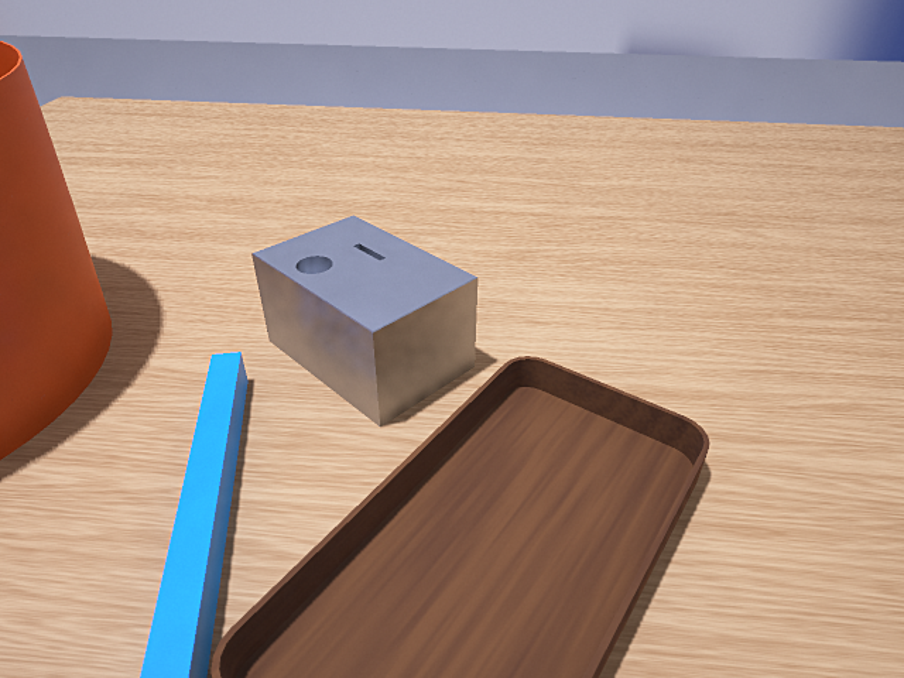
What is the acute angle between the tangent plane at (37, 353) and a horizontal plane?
88 deg.
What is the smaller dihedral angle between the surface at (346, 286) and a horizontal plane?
0 deg.
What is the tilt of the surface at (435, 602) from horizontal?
0 deg.
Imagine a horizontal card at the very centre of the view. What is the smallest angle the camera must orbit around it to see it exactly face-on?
54 deg.
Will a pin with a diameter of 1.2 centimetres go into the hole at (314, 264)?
Yep.
